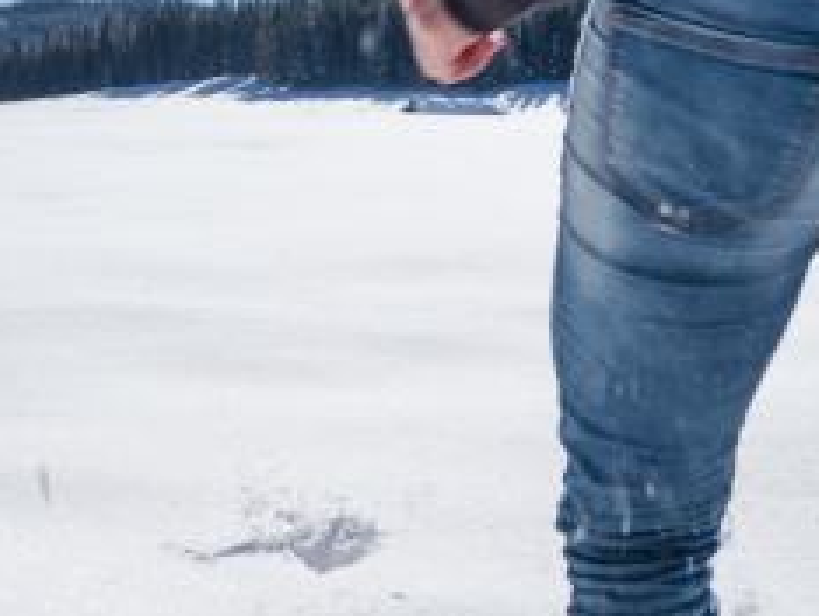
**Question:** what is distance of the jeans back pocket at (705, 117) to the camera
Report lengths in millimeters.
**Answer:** Roughly 1235 millimeters.

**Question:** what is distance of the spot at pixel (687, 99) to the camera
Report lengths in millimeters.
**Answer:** Roughly 1242 millimeters.

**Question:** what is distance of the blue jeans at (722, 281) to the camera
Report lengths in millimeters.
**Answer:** Roughly 1300 millimeters.

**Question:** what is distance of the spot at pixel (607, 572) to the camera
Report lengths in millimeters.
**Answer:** Roughly 1435 millimeters.

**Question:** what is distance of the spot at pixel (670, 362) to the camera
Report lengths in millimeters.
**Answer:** Roughly 1334 millimeters.

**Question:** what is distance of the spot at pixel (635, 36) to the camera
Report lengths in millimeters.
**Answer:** Roughly 1271 millimeters.

